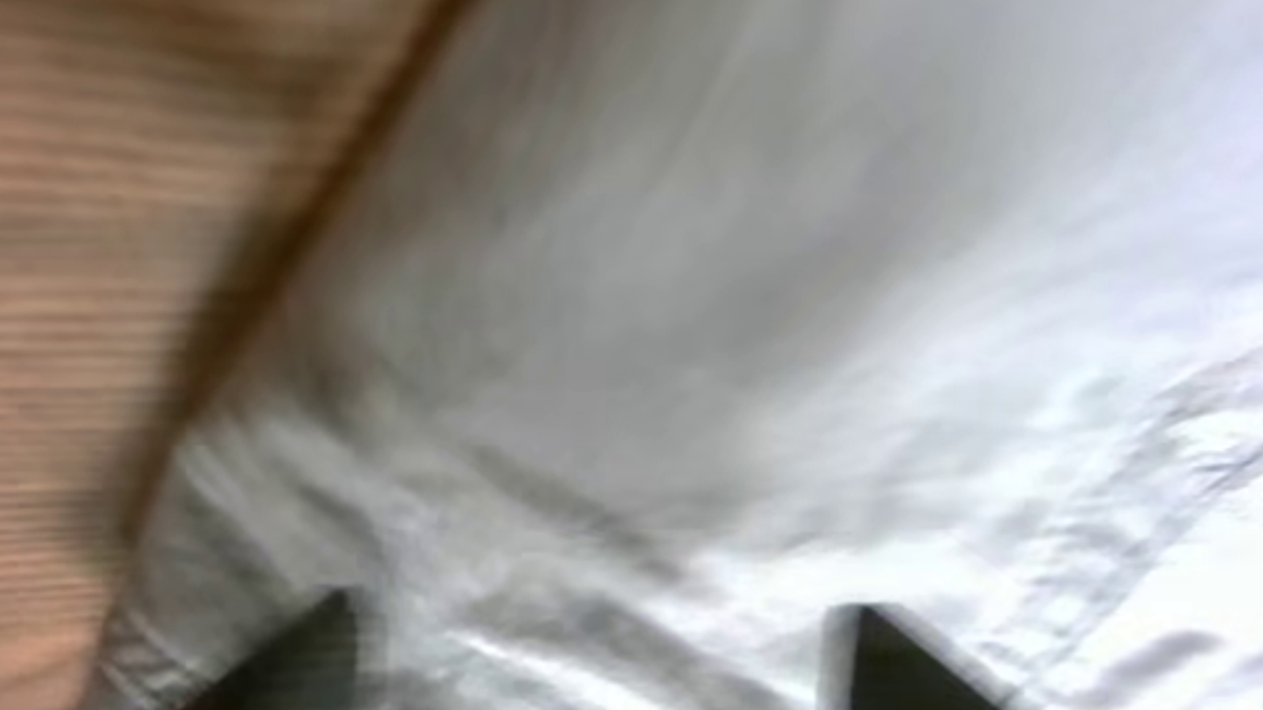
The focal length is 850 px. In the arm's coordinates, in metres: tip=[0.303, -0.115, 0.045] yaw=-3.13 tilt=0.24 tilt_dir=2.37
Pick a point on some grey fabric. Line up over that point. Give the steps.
Grey fabric: pixel (871, 281)
Going straight down, the gripper lands at: (542, 329)
Gap right in the image ≈ 0.059 m
Gap up in the image ≈ 0.002 m
Image right, in the arm's axes = (cos(yaw), sin(yaw)) = (cos(-3.13), sin(-3.13)) = (-1.000, -0.012)
Image up, in the arm's axes = (-sin(yaw), cos(yaw)) = (0.012, -1.000)
Move = gap right * image right + gap up * image up = 0.059 * (-1.000, -0.012) + 0.002 * (0.012, -1.000) = (-0.059, -0.003) m
Goal = tip + move = (0.303, -0.115) + (-0.059, -0.003) = (0.244, -0.118) m
Distance to move = sqrt((-0.059)^2 + (-0.003)^2) = 0.059 m
Already lined up (within 0.02 m)? 0.059 >= 0.02, so no
